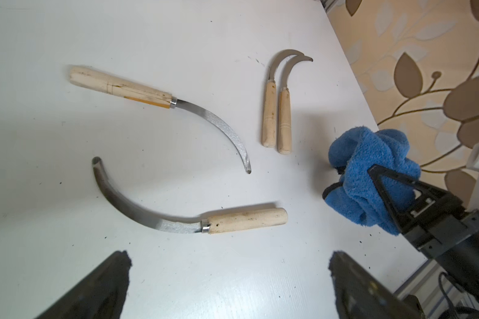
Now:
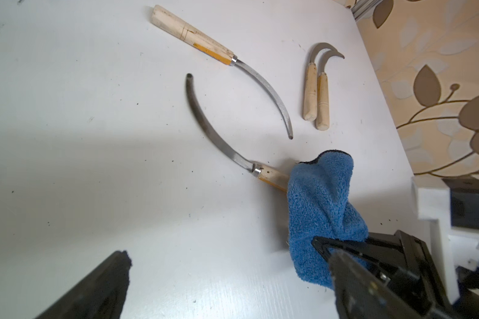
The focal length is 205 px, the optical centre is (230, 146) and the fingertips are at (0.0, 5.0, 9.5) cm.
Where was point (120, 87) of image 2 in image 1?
[37, 170]
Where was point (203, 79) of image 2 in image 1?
[139, 132]
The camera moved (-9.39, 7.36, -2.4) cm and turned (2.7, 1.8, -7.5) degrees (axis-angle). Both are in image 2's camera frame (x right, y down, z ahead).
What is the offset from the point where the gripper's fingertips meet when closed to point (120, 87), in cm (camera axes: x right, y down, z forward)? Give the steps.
Same point in image 1: (37, 170)
Lens distortion: small
Corrected for the turn = (37, 170) rotated by (-2.7, -1.8, 7.5) degrees = (22, 154)
Shift in x = 22 − 120 = -98 px
Pixels from centre = 22 − 230 = -208 px
Depth = (focal length × move right − pixels from centre × move ahead) ÷ shift = (205 × (-9.39) − (-208) × (-2.4)) ÷ (-98) = (-1924.95 − 499.2) ÷ (-98) = -2424.15 ÷ (-98) = 24.7 cm
Right of the camera ≈ -13.3 cm
Down from the camera ≈ -6.7 cm
Offset = (right, down, depth) − fingertips = (-13.3, -6.7, 24.7) − (0.0, 5.0, 9.5) = (-13.3, -11.7, 15.2) cm
If I closed now, would that point be between the fingertips? no
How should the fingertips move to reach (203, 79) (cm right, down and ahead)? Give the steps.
Same point in image 1: (139, 132)
Lens distortion: small
Corrected for the turn = (139, 132) rotated by (-2.7, -1.8, 7.5) degrees = (134, 129)
Shift in x = 134 − 203 = -69 px
Pixels from centre = 134 − 230 = -96 px
Depth = (focal length × move right − pixels from centre × move ahead) ÷ shift = (205 × (-9.39) − (-96) × (-2.4)) ÷ (-69) = (-1924.95 − 230.4) ÷ (-69) = -2155.35 ÷ (-69) = 31.2 cm
Right of the camera ≈ -4.2 cm
Down from the camera ≈ -9.5 cm
Offset = (right, down, depth) − fingertips = (-4.2, -9.5, 31.2) − (0.0, 5.0, 9.5) = (-4.2, -14.5, 21.7) cm
If I closed now, would that point be between the fingertips? no
